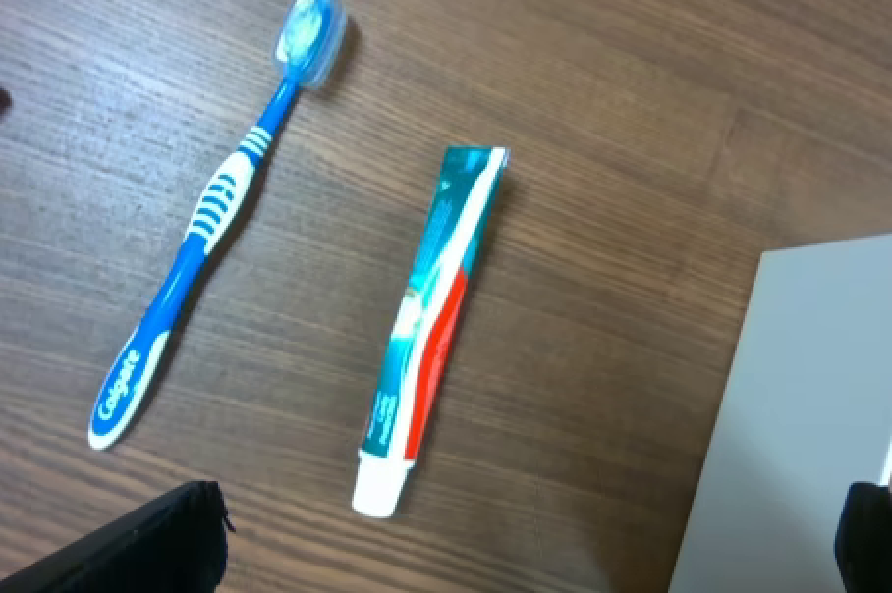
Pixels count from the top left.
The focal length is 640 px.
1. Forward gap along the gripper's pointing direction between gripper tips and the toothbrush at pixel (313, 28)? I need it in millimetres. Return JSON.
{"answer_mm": 174}
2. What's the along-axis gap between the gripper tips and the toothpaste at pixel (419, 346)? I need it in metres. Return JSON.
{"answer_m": 0.129}
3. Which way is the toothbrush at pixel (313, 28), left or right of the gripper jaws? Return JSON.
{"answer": "left"}
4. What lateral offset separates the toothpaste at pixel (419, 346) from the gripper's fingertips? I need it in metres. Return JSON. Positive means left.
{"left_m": 0.042}
